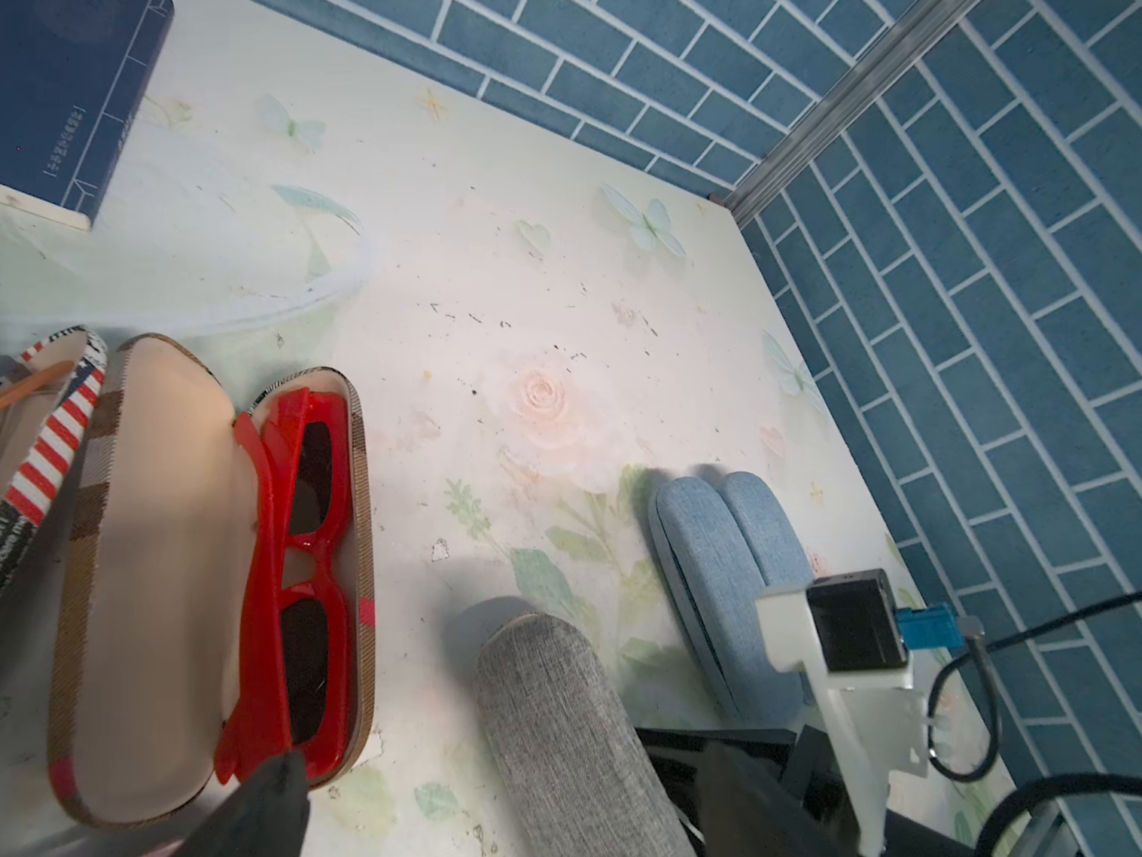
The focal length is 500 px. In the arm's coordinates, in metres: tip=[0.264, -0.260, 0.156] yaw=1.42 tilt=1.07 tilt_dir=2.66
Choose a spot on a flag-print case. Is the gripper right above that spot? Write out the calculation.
Flag-print case: pixel (53, 441)
Where the gripper would land: (349, 766)
Error right in the picture ≈ -0.108 m
Error up in the picture ≈ 0.084 m
Picture right, in the arm's axes = (cos(yaw), sin(yaw)) = (cos(1.42), sin(1.42)) = (0.150, 0.989)
Picture up, in the arm's axes = (-sin(yaw), cos(yaw)) = (-0.989, 0.150)
Move = error right · picture right + error up · picture up = -0.108 · (0.150, 0.989) + 0.084 · (-0.989, 0.150) = (-0.099, -0.094) m
Goal = tip + move = (0.264, -0.260) + (-0.099, -0.094) = (0.165, -0.354) m
Distance to move = √((-0.099)² + (-0.094)²) = 0.137 m
Lined up (within 0.02 m)? 0.137 ≥ 0.02, so no
